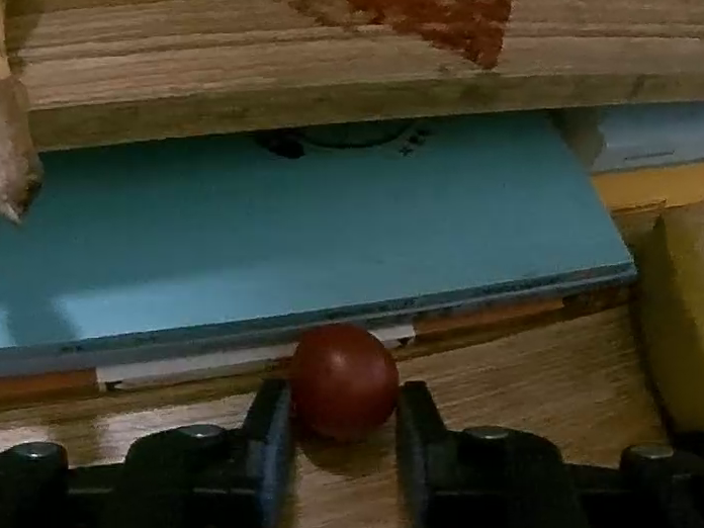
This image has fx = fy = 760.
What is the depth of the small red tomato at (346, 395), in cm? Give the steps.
Actual size ≈ 2.6 cm
Opposite edges: (327, 324), (359, 441)
Size in the image = √((359 - 327)² + (441 - 324)²) = 121 px
Depth = focal length × actual size / size in the image = 760 × 2.6 / 121 = 16.3 cm
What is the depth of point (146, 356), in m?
0.163
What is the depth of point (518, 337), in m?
0.201
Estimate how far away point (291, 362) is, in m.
0.163
